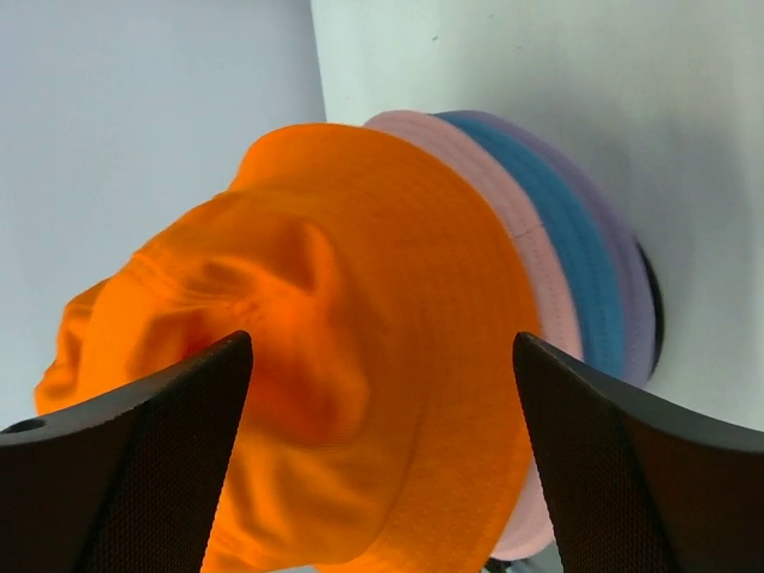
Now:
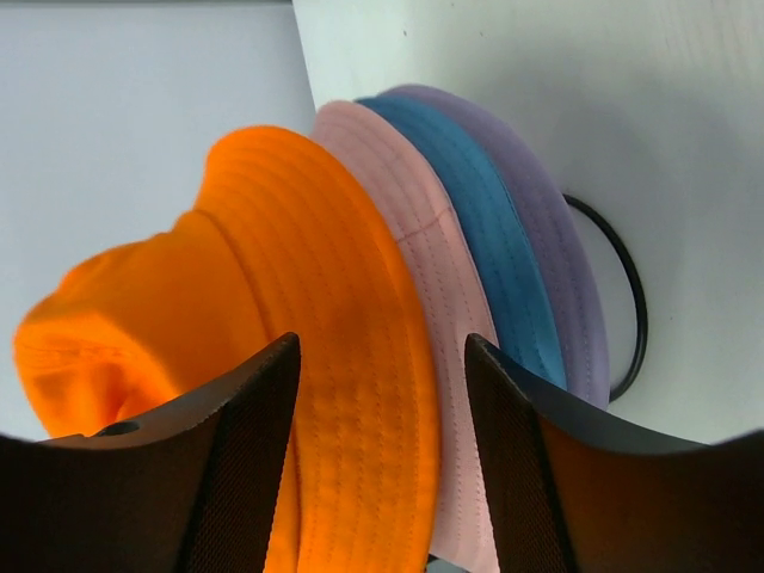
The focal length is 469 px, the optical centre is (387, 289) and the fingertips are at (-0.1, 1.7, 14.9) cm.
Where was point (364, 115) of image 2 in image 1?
[441, 128]
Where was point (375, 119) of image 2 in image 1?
[454, 134]
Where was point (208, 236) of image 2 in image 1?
[288, 212]
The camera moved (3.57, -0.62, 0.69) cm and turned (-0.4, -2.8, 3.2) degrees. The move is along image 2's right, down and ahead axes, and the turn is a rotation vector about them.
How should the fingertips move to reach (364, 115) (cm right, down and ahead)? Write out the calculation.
Same point in image 1: (441, 128)
Lens distortion: small
Without the rotation = (441, 128) rotated by (0.4, 2.8, -3.2) degrees = (455, 120)
Parallax in x = 455 − 364 = 91 px
Pixels from centre = 455 − 387 = 68 px
Depth = (focal length × move right − pixels from centre × move ahead) / parallax = (469 × 3.57 − 68 × 0.69) / 91 = (1674.33 − 46.92) / 91 = 1627.41 / 91 = 17.9 cm
Right of the camera = (x − centre x) × depth / focal length = (364 − 387) × 17.9 / 469 = -0.9 cm
Down from the camera = (y − centre y) × depth / focal length = (115 − 289) × 17.9 / 469 = -6.6 cm
Offset = (right, down, depth) − fingertips = (-0.9, -6.6, 17.9) − (-0.1, 1.7, 14.9) = (-0.8, -8.3, 3.0) cm
If I closed now, would that point be between the fingertips? no
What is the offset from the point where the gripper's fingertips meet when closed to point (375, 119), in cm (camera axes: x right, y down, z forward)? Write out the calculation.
Same point in image 1: (454, 134)
Lens distortion: small
Without the rotation = (454, 134) rotated by (0.4, 2.8, -3.2) degrees = (469, 125)
Parallax in x = 469 − 375 = 94 px
Pixels from centre = 469 − 387 = 82 px
Depth = (focal length × move right − pixels from centre × move ahead) / parallax = (469 × 3.57 − 82 × 0.69) / 94 = (1674.33 − 56.58) / 94 = 1617.75 / 94 = 17.2 cm
Right of the camera = (x − centre x) × depth / focal length = (375 − 387) × 17.2 / 469 = -0.4 cm
Down from the camera = (y − centre y) × depth / focal length = (119 − 289) × 17.2 / 469 = -6.2 cm
Offset = (right, down, depth) − fingertips = (-0.4, -6.2, 17.2) − (-0.1, 1.7, 14.9) = (-0.3, -7.9, 2.3) cm
If I closed now, would that point be between the fingertips? no
